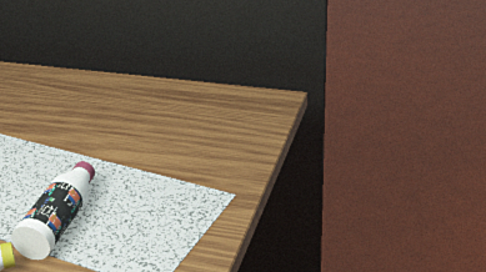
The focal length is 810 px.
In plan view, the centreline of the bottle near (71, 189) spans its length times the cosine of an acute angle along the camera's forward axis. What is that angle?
about 16 degrees
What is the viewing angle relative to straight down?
about 58 degrees
